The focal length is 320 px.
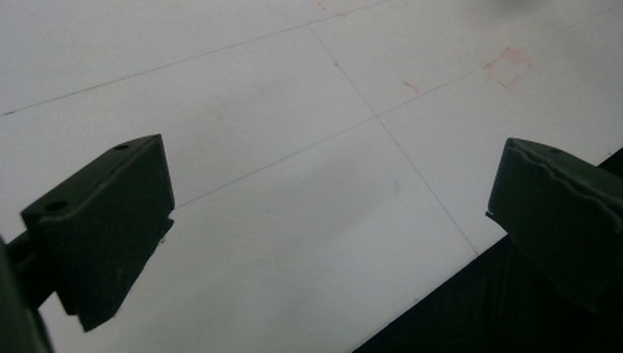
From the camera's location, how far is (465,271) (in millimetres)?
183

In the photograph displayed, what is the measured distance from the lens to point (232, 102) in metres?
0.203

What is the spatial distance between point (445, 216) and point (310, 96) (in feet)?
0.381

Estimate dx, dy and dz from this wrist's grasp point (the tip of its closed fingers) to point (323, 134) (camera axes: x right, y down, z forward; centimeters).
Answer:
(0.3, -2.2, 9.7)

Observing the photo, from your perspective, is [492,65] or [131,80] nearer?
[131,80]

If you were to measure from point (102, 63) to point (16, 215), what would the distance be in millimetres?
100

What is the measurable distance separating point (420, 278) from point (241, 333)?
0.326 ft

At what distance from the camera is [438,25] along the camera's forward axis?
0.877 feet

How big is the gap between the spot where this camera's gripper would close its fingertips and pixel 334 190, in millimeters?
84

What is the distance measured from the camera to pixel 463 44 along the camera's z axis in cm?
26.3

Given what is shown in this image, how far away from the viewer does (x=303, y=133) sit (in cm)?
20.2

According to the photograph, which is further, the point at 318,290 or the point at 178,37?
the point at 178,37

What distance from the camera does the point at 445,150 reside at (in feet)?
0.710

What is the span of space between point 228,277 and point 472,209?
6.00 inches

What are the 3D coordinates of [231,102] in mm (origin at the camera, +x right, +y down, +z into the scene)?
(-51, -47, 202)

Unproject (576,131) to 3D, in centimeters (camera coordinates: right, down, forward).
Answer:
(20.6, -3.5, 24.6)

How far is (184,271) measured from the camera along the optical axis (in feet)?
0.518

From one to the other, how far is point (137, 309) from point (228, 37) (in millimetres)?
179

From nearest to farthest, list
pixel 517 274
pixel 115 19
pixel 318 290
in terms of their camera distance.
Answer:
pixel 318 290, pixel 517 274, pixel 115 19

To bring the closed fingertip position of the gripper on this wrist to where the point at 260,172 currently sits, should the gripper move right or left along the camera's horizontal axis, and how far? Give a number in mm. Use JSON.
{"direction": "left", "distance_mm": 34}

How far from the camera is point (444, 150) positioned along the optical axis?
21.6 centimetres

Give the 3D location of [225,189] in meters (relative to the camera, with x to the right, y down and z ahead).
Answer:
(-0.048, 0.007, 0.179)

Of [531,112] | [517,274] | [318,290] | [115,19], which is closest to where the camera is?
[318,290]

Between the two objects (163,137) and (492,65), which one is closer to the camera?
(163,137)

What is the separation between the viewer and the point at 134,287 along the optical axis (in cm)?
15.1

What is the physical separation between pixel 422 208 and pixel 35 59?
250mm

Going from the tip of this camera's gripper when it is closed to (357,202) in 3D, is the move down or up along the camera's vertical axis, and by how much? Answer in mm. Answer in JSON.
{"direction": "down", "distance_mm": 20}
